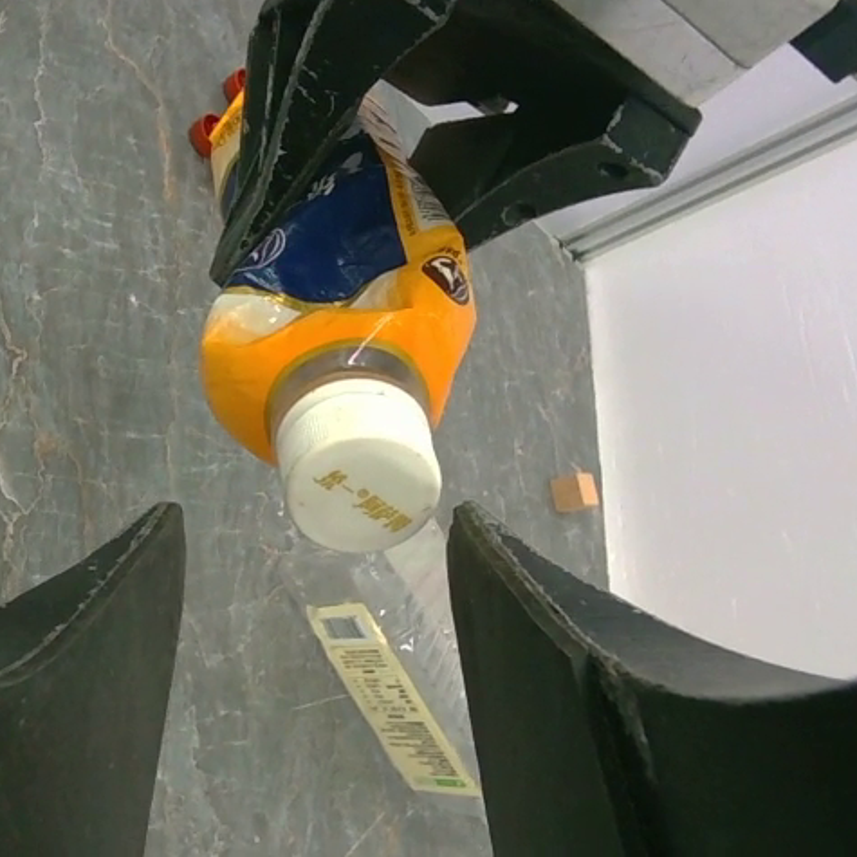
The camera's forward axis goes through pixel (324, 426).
**Estimate the camera-relative 3D coordinates of the bottle. Units: inches. Axes: x right, y down, z forward.**
0.1, -0.9, 6.4

